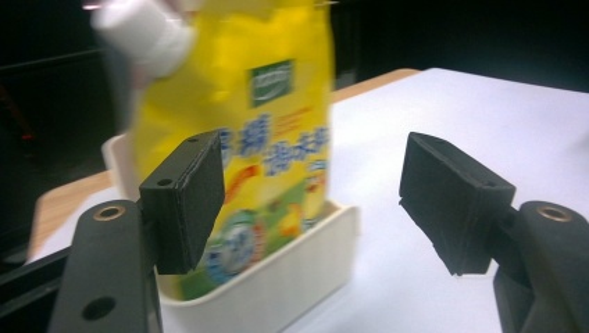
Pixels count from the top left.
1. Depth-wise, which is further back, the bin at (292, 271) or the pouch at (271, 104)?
bin
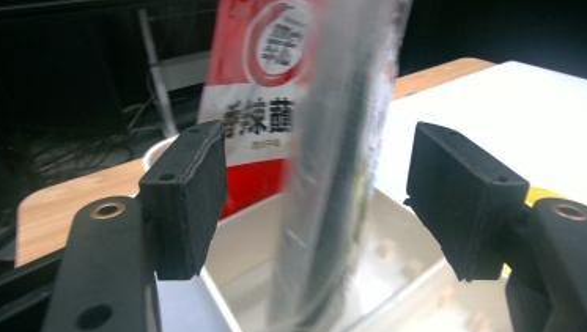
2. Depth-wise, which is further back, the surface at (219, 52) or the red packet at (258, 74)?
red packet at (258, 74)
